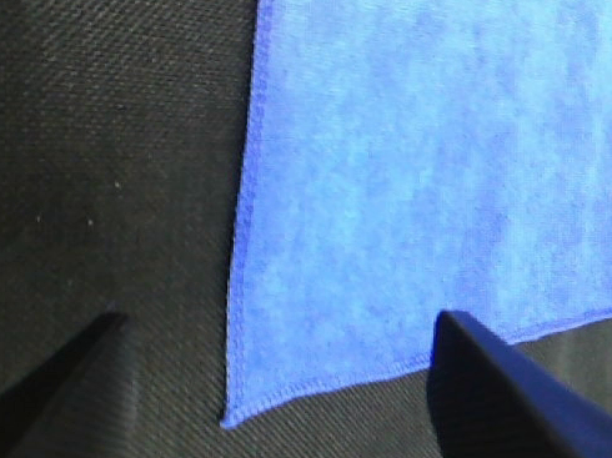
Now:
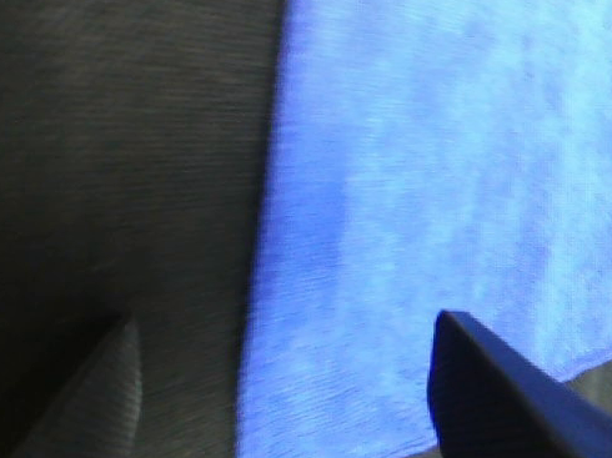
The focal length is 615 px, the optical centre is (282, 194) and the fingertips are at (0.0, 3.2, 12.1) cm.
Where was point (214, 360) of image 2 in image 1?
[204, 272]
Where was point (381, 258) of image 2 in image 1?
[347, 206]
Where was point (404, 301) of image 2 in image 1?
[369, 246]
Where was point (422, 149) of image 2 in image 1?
[381, 117]
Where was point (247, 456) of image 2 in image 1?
[232, 355]
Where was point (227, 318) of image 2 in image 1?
[215, 240]
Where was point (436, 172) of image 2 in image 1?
[394, 138]
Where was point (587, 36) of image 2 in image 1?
[539, 29]
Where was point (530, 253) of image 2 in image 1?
[490, 219]
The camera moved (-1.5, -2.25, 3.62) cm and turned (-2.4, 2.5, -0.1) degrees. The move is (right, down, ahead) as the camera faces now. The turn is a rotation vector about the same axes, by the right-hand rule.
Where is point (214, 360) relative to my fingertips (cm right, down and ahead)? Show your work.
Match in image 1: (204, 272)
Lens distortion: small
Without the rotation = (204, 272) rotated by (2.4, -2.5, 0.1) degrees = (177, 246)
Shift in y = 246 - 360 = -114 px
Pixels from centre = 246 - 194 = 52 px
Depth = (focal length * move down - pixels from centre * move ahead) / shift = (615 * (-2.25) - 52 * 3.62) / (-114) = (-1383.75 - 188.24) / (-114) = -1571.99 / (-114) = 13.8 cm
Right of the camera = (x - centre x) * depth / focal length = (214 - 282) * 13.8 / 615 = -1.5 cm
Down from the camera = (y - centre y) * depth / focal length = (360 - 194) * 13.8 / 615 = 3.7 cm
From the fingertips = (right, down, depth) - fingertips = (-1.5, 3.7, 13.8) - (0.0, 3.2, 12.1) = (-1.5, 0.5, 1.7) cm
Would closing now pinch that exact spot? maybe
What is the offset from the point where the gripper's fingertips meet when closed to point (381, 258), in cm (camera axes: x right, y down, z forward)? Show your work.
Match in image 1: (347, 206)
Lens distortion: small
Without the rotation = (347, 206) rotated by (2.4, -2.5, 0.1) degrees = (320, 180)
Shift in y = 180 - 258 = -78 px
Pixels from centre = 180 - 194 = -14 px
Depth = (focal length * move down - pixels from centre * move ahead) / shift = (615 * (-2.25) - (-14) * 3.62) / (-78) = (-1383.75 - (-50.68)) / (-78) = -1333.07 / (-78) = 17.1 cm
Right of the camera = (x - centre x) * depth / focal length = (381 - 282) * 17.1 / 615 = 2.8 cm
Down from the camera = (y - centre y) * depth / focal length = (258 - 194) * 17.1 / 615 = 1.8 cm
From the fingertips = (right, down, depth) - fingertips = (2.8, 1.8, 17.1) - (0.0, 3.2, 12.1) = (2.8, -1.4, 5.0) cm
Would closing now pinch that exact spot? no
